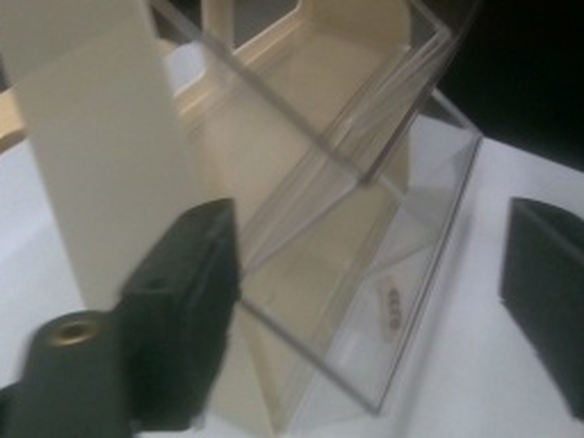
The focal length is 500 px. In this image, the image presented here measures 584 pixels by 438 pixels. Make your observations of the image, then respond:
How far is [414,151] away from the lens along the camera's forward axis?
494mm

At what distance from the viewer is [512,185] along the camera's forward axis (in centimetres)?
48.1

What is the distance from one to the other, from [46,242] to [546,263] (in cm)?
36.9

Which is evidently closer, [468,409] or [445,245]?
[468,409]

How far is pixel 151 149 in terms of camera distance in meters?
0.17

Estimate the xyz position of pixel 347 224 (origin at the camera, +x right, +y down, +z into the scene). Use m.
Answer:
(0.047, 0.005, 0.415)

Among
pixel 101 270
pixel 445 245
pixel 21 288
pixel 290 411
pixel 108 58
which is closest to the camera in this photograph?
pixel 108 58

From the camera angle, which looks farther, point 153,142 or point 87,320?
point 153,142

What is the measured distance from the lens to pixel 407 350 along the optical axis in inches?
13.33

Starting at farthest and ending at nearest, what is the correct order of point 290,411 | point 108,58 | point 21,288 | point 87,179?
point 21,288
point 290,411
point 87,179
point 108,58

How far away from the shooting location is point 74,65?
0.539 feet

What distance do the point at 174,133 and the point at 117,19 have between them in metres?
0.04

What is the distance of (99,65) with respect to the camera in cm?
15.9

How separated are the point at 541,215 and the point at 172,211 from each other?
0.14 m

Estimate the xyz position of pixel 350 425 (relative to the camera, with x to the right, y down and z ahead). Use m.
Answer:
(0.035, 0.124, 0.299)

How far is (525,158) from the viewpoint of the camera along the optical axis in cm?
51.5

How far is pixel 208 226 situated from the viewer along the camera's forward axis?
93 mm

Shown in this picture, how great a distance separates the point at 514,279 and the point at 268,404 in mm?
204

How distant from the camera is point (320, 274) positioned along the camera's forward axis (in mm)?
374

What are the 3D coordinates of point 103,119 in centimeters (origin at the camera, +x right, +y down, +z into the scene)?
(-6.5, -3.5, 17.5)

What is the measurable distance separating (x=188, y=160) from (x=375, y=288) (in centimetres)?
23.9

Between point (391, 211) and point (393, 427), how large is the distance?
0.630ft

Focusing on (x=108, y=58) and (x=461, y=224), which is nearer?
(x=108, y=58)
